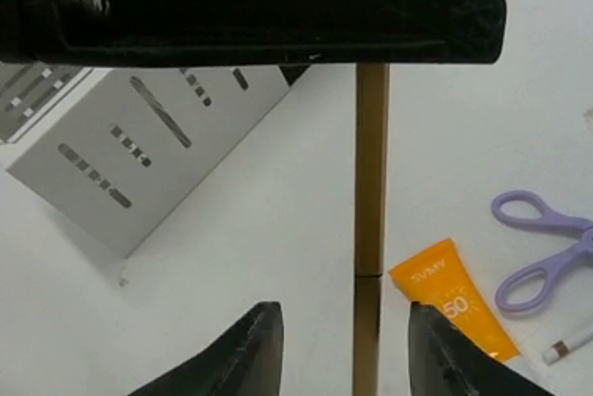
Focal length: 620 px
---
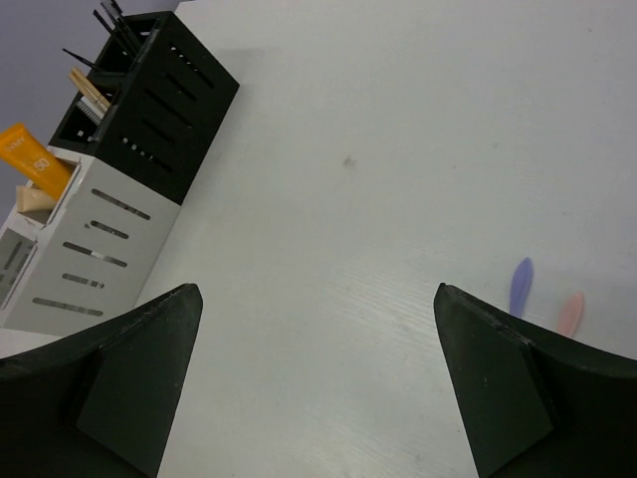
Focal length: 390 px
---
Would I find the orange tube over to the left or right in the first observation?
right
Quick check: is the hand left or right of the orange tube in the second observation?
right
